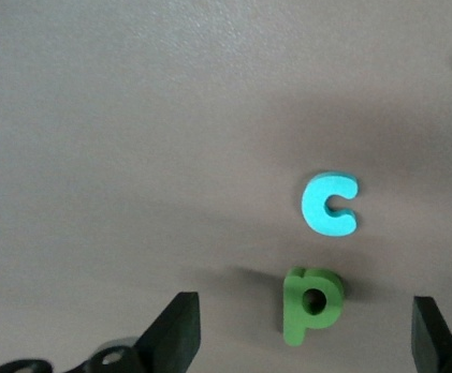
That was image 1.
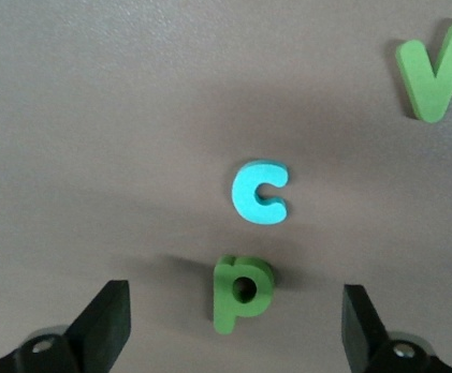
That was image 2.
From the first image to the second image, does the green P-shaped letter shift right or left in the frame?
left

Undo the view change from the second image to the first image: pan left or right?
right

